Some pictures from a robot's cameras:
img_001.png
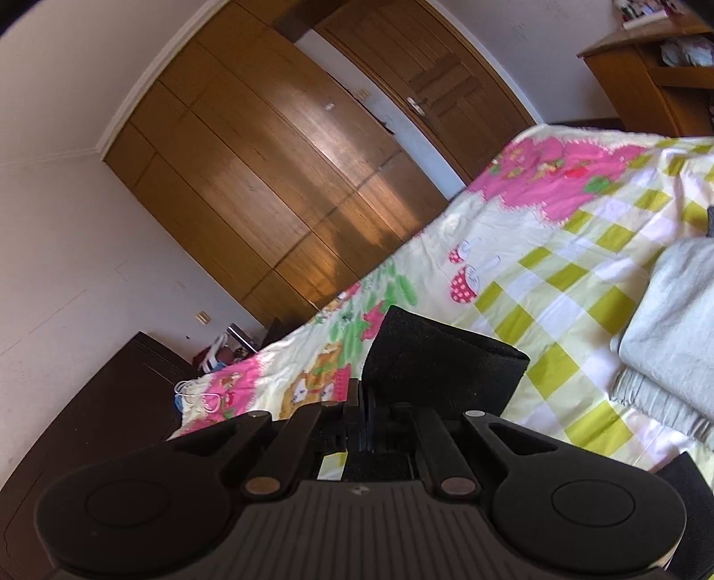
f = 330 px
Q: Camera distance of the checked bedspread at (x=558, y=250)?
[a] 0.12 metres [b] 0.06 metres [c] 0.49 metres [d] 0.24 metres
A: c
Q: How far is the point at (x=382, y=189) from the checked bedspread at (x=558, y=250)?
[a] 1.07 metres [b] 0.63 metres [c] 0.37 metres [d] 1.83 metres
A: d
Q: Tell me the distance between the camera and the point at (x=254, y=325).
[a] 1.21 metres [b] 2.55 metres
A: b
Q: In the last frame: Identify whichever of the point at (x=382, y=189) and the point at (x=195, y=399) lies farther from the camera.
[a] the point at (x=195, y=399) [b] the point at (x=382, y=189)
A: b
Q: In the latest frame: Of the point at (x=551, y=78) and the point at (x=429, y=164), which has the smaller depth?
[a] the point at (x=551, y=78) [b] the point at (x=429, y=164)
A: a
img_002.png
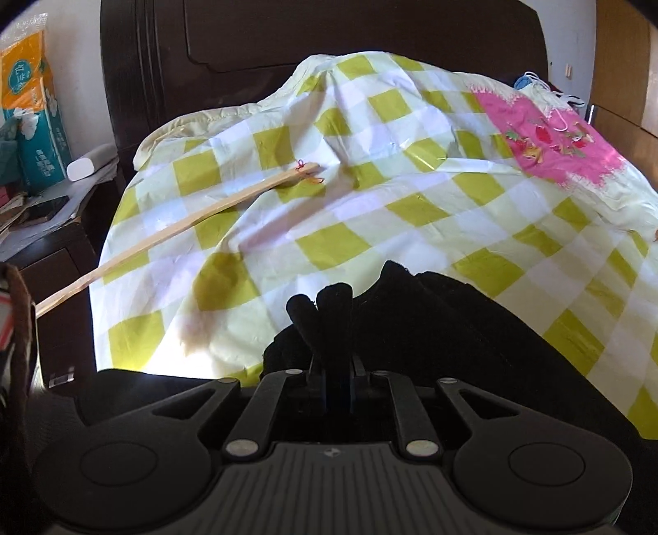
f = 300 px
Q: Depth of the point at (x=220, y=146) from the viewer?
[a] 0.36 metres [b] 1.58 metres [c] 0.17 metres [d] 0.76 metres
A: a
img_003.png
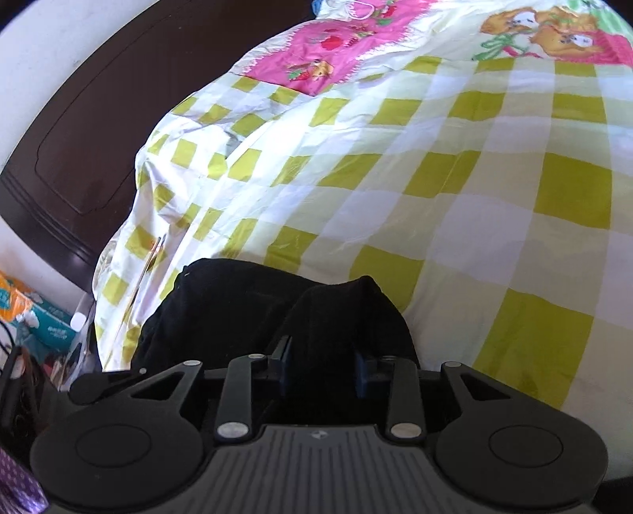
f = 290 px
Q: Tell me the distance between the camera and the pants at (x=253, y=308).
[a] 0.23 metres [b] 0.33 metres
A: a
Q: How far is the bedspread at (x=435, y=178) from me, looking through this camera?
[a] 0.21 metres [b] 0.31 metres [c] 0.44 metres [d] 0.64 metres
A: a
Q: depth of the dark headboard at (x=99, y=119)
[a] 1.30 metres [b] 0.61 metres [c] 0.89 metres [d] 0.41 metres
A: b
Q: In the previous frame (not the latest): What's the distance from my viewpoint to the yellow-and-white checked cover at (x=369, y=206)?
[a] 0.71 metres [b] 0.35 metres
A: b
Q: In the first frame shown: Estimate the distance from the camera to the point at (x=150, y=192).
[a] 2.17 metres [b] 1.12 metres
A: a
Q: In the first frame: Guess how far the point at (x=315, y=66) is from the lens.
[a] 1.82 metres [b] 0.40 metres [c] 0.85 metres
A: a
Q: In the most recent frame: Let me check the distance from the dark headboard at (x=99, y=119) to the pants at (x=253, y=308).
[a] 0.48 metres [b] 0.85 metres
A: b
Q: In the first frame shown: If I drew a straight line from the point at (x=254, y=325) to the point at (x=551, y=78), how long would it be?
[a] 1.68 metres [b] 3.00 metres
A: b
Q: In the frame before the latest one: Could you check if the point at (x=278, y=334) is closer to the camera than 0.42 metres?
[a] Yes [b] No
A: a
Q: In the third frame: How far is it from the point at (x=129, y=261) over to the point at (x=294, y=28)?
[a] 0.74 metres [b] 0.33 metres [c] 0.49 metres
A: a
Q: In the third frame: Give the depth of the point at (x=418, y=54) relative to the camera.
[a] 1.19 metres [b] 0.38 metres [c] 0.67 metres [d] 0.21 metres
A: b
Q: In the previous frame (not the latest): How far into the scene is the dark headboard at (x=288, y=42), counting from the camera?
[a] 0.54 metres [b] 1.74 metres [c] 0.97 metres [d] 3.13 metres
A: a
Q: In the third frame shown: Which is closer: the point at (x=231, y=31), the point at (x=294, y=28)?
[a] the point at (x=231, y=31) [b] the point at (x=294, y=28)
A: b
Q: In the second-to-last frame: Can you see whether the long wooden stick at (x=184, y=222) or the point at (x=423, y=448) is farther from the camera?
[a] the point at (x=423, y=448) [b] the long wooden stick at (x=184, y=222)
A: b
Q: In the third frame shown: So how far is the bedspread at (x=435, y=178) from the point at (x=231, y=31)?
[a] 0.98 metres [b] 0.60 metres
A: a
